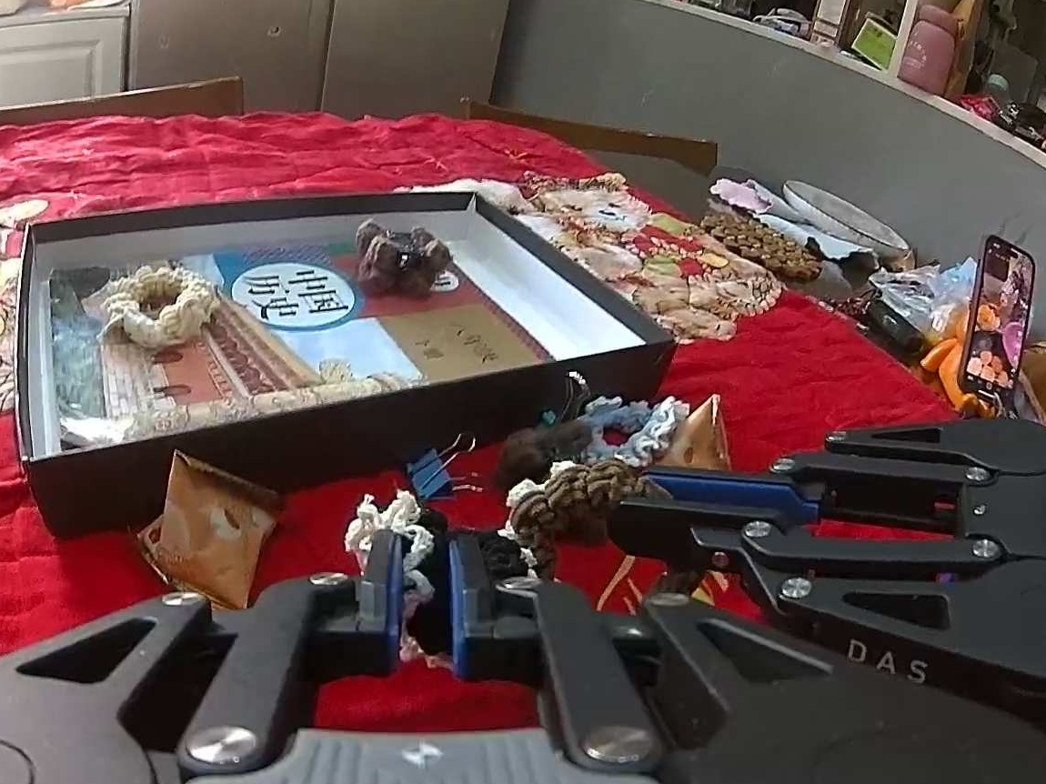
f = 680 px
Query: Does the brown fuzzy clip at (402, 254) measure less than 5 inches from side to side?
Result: yes
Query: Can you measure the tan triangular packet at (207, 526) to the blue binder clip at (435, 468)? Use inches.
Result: Around 4.3 inches.
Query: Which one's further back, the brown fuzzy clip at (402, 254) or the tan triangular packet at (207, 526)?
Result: The brown fuzzy clip is further away.
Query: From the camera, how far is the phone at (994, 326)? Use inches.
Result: Estimated at 17.2 inches.
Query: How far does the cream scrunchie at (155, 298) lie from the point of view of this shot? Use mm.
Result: Roughly 355 millimeters.
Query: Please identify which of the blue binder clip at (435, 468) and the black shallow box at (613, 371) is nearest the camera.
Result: I'd say the blue binder clip.
